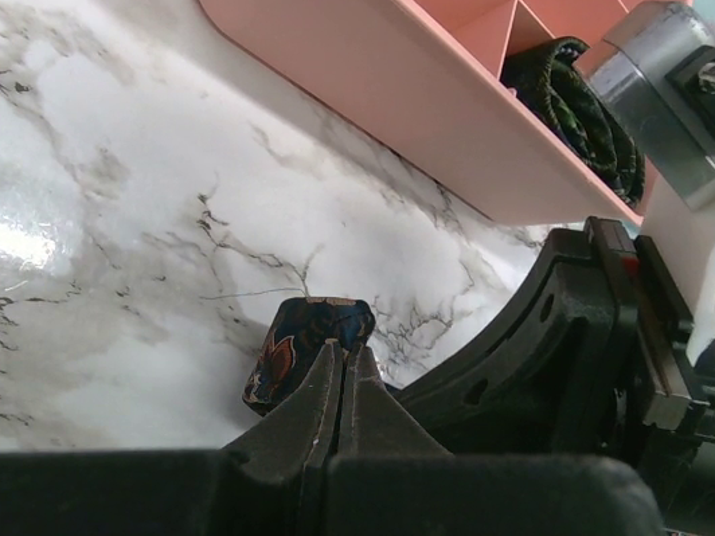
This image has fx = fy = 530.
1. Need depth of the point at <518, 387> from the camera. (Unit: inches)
Maybe 5.3 in.
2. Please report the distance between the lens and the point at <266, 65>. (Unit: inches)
Maybe 8.9 in.
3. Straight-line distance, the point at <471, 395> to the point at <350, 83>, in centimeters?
About 13.4 cm.
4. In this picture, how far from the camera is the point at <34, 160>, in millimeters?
Maybe 173 mm.
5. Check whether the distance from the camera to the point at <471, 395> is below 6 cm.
No.
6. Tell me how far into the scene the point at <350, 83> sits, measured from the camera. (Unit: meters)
Roughly 0.215 m.
